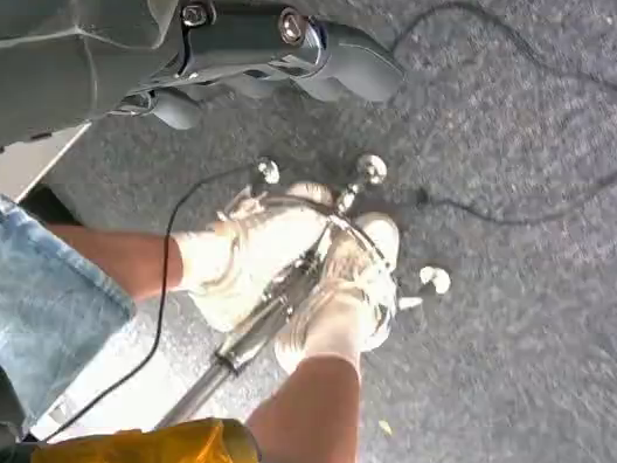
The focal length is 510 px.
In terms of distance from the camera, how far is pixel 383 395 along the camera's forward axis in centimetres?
112.6

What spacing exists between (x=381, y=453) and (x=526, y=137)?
2.827 feet

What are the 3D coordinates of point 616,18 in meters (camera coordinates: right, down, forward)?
(0.326, -0.229, 0.581)

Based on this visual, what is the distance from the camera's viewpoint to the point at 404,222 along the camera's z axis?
855 millimetres

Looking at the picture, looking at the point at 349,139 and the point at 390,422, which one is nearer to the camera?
the point at 349,139

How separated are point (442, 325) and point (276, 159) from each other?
41.8 cm

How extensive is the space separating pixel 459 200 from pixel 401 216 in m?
0.100

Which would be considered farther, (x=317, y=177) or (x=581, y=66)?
(x=317, y=177)

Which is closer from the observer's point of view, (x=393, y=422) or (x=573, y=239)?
(x=573, y=239)

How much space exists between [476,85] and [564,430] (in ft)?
2.087

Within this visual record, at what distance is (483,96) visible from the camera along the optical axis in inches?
27.15

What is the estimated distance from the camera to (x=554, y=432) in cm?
95.8

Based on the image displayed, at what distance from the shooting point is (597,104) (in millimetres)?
637

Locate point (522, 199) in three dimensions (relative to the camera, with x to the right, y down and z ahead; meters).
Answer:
(0.293, -0.045, 0.743)

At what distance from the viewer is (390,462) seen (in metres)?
1.238

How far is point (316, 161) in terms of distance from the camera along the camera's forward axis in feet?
2.856

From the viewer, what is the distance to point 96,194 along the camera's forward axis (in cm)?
120.7

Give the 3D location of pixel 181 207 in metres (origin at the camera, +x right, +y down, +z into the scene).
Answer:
(-0.281, -0.053, 1.091)

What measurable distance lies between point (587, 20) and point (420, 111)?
0.217 meters

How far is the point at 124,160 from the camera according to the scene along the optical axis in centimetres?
109.5

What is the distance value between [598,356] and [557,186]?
0.967ft
